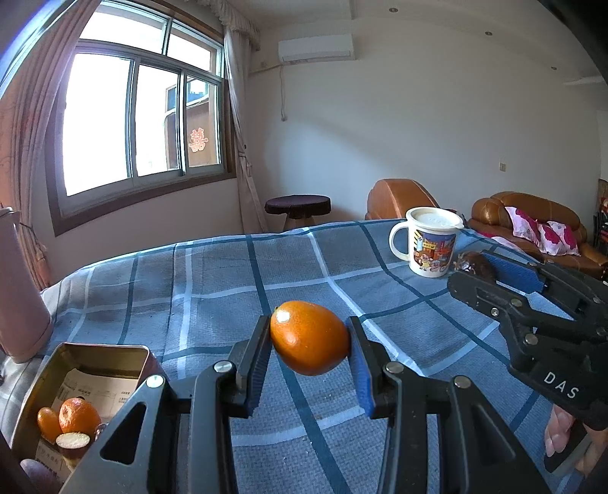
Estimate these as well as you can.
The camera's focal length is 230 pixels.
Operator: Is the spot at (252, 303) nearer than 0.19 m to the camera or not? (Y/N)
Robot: N
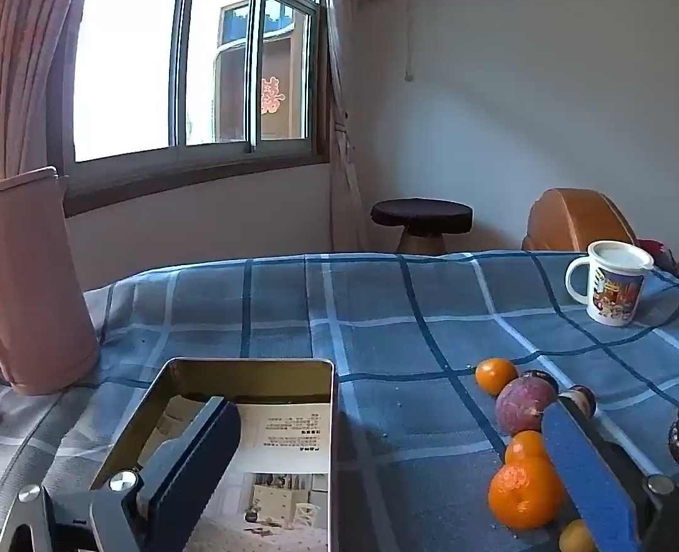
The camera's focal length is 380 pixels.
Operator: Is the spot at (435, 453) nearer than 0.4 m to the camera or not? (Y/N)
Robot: Y
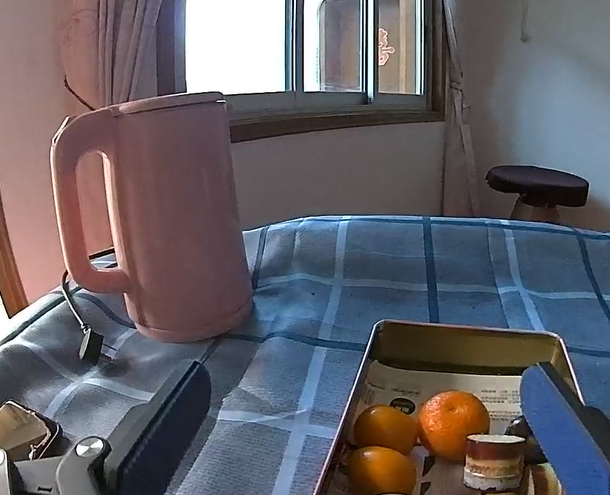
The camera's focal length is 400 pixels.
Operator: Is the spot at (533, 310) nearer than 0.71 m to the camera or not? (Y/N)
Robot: Y
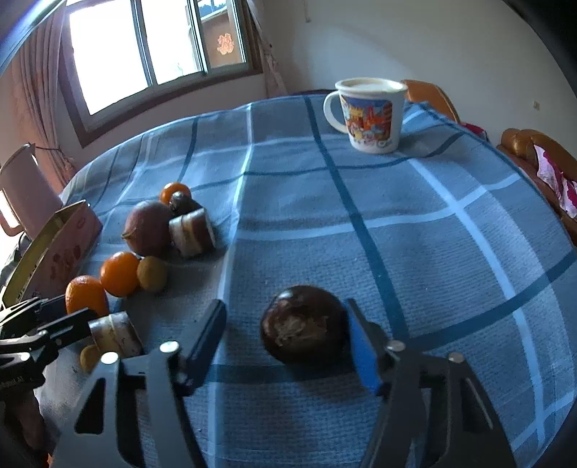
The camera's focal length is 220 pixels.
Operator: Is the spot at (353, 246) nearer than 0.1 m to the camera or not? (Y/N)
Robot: N
